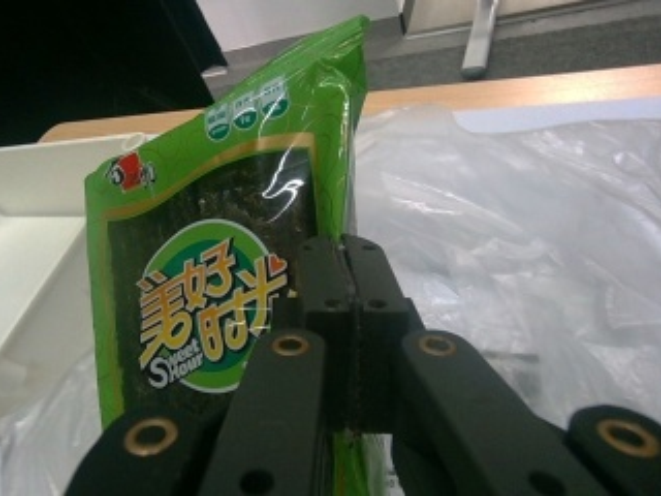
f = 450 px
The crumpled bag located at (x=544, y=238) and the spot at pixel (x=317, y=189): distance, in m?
0.149 m
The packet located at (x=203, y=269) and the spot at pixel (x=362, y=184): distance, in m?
0.124 m
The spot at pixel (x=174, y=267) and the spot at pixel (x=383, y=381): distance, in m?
0.093 m
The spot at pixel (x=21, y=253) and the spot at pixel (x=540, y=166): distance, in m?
0.446 m
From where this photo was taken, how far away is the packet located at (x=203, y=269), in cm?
14.1 cm
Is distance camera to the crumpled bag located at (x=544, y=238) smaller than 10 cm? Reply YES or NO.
NO
